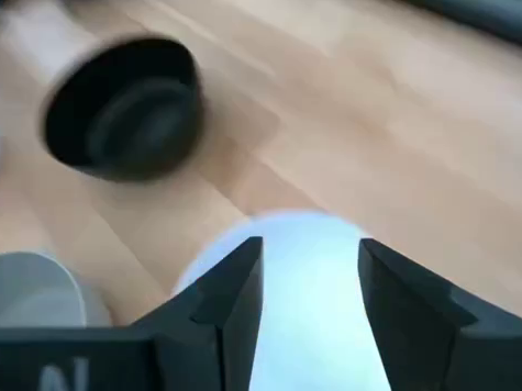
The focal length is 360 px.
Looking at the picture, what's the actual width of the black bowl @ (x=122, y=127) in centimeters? approximately 15.2 centimetres
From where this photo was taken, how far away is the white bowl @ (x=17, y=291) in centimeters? approximately 29.5 centimetres
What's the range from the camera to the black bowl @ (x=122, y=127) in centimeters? approximately 38.4 centimetres
